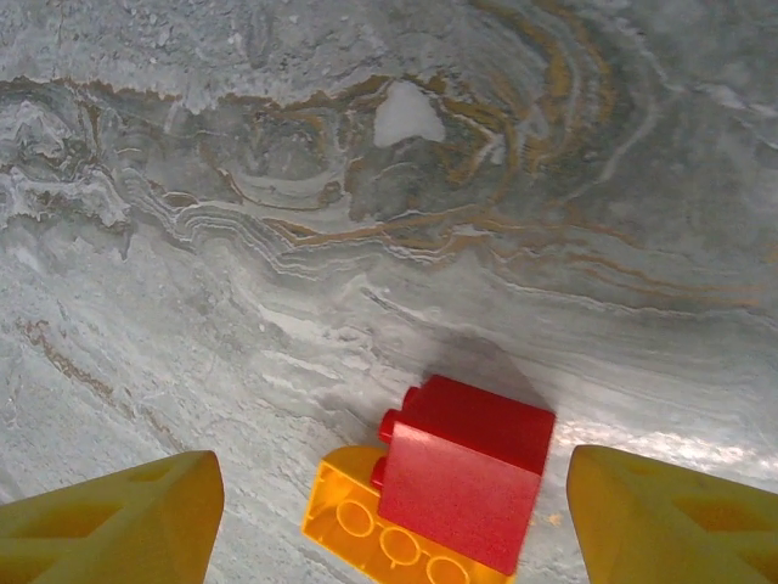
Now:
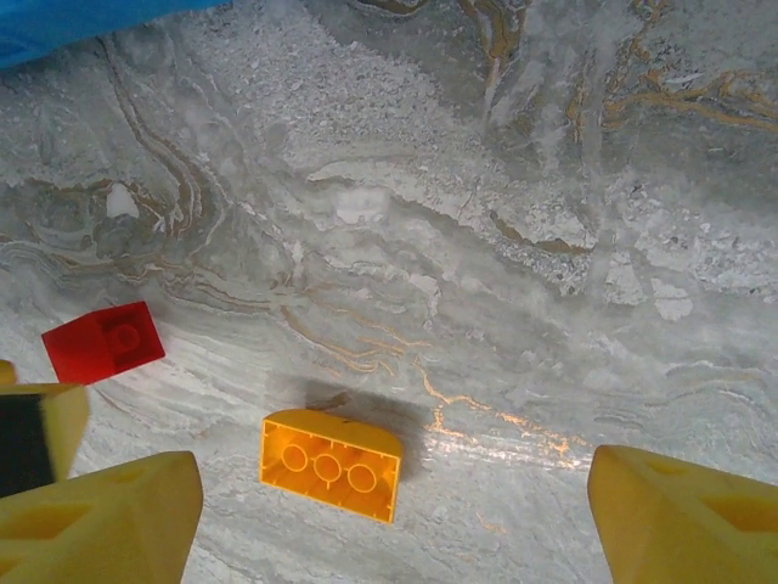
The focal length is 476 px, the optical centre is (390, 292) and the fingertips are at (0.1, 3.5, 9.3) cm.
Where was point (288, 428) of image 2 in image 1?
out of view
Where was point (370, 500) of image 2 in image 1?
out of view
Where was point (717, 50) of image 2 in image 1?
out of view
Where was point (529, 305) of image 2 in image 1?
out of view
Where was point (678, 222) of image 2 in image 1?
out of view
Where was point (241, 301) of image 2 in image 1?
[679, 288]
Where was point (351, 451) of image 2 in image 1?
out of view
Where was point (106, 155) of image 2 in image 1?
[378, 30]
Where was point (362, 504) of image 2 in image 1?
out of view
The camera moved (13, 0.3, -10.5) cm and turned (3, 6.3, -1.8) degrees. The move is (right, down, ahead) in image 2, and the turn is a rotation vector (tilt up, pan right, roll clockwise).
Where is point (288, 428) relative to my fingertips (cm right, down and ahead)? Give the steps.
Same point in image 1: out of view, so can't triangulate
Depth by eye ≈ 20.3 cm
Right of the camera = (x - centre x) * depth / focal length = (288 - 390) * 20.3 / 476 = -4.3 cm
Down from the camera = (y - centre y) * depth / focal length = (428 - 292) * 20.3 / 476 = 5.8 cm
Offset = (right, down, depth) - fingertips = (-4.3, 5.8, 20.3) - (0.1, 3.5, 9.3) = (-4.4, 2.3, 11.0) cm
Would closing now pinch that exact spot? no
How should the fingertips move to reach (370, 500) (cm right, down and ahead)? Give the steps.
Same point in image 1: out of view, so can't triangulate
Depth by eye ≈ 20.2 cm
Right of the camera = (x - centre x) * depth / focal length = (370 - 390) * 20.2 / 476 = -0.8 cm
Down from the camera = (y - centre y) * depth / focal length = (500 - 292) * 20.2 / 476 = 8.8 cm
Offset = (right, down, depth) - fingertips = (-0.8, 8.8, 20.2) - (0.1, 3.5, 9.3) = (-0.9, 5.3, 10.9) cm
Would closing now pinch that exact spot? no
